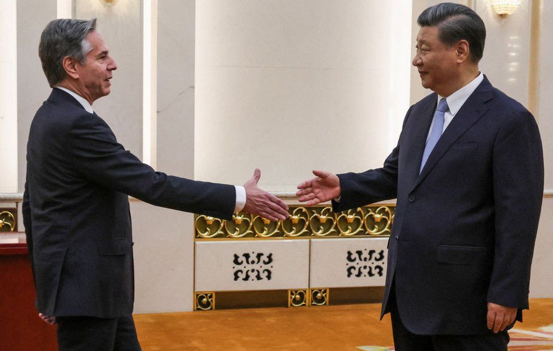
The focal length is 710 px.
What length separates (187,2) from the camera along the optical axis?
17.5 feet

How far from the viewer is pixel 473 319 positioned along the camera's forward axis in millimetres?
2445

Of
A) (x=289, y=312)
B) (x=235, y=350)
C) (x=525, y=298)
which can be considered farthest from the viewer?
(x=289, y=312)

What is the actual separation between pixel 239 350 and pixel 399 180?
2.15m

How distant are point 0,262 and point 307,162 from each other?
10.1 ft

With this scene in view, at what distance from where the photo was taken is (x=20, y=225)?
512cm

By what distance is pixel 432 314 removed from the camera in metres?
2.49

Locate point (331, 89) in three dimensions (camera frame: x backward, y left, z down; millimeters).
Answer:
(-5902, -460, -720)

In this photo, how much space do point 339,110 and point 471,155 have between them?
139 inches

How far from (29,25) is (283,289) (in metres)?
2.73

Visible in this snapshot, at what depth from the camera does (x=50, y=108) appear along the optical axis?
8.45 ft

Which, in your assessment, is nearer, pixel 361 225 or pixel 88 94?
pixel 88 94

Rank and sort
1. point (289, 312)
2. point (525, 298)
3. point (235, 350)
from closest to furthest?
point (525, 298), point (235, 350), point (289, 312)

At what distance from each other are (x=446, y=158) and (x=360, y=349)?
2.31 meters

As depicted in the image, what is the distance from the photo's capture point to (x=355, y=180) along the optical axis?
3043mm

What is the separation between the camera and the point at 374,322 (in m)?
5.19

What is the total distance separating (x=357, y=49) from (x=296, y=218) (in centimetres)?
152

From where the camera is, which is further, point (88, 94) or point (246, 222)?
point (246, 222)

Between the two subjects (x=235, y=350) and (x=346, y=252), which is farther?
(x=346, y=252)

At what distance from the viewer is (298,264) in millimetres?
5609

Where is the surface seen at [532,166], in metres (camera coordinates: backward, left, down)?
(-2.39, -0.86, -0.03)

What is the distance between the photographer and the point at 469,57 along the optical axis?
2578mm

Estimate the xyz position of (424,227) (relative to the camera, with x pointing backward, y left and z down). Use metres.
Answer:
(-2.50, -0.52, 0.18)
